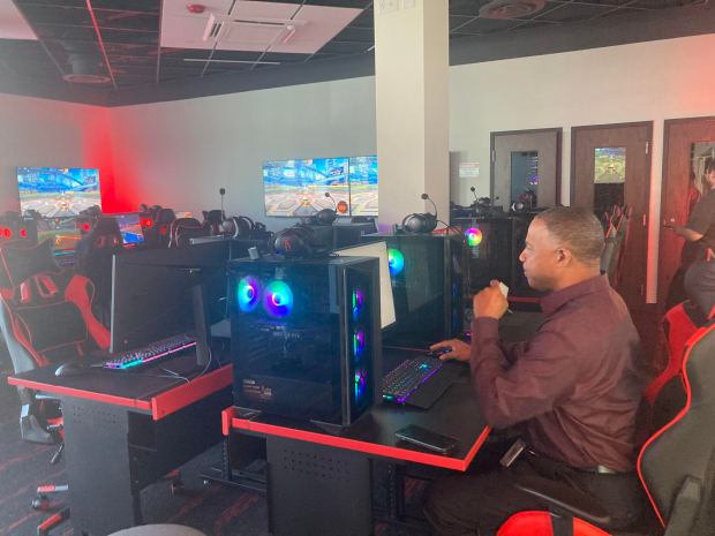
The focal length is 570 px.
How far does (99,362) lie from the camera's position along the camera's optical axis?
2.38 meters

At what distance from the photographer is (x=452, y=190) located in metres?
7.13

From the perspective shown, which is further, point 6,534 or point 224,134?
point 224,134

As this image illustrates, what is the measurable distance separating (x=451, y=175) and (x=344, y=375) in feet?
18.9

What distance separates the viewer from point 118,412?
2092 mm

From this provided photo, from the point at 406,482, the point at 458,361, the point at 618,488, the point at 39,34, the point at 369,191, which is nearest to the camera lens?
the point at 618,488

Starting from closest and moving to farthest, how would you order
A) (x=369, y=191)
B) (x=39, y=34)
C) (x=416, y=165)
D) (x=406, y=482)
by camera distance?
(x=406, y=482) → (x=416, y=165) → (x=39, y=34) → (x=369, y=191)

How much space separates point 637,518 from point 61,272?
9.25ft

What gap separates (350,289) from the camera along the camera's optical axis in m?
1.64

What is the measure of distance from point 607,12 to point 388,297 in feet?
16.6

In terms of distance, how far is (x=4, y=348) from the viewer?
4.38 meters

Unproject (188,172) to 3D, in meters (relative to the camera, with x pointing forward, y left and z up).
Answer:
(9.12, 2.70, 1.53)

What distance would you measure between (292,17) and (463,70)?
89.2 inches

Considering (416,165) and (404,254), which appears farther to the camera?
(416,165)

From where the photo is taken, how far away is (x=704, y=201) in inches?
159

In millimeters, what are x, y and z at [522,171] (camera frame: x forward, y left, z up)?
(6637, -1921, 1125)

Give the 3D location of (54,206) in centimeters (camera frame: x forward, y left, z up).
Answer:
(867, 459, 93)

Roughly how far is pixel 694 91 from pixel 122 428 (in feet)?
19.9

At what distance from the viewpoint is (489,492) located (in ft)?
5.43

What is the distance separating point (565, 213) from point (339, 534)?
1.19m

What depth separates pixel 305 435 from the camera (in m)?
1.71

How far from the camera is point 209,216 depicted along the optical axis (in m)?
6.99

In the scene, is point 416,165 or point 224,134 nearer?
point 416,165
